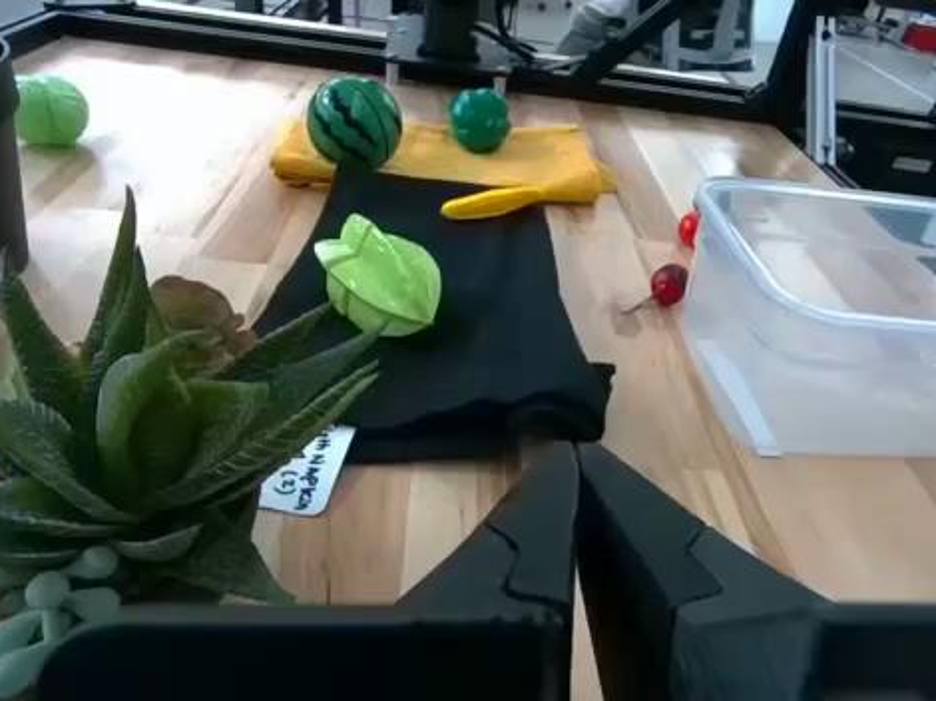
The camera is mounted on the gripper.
Q1. What distance lies between the black cloth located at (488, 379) and the tips of the gripper? Roughly is fine.
A1. Approx. 7in.

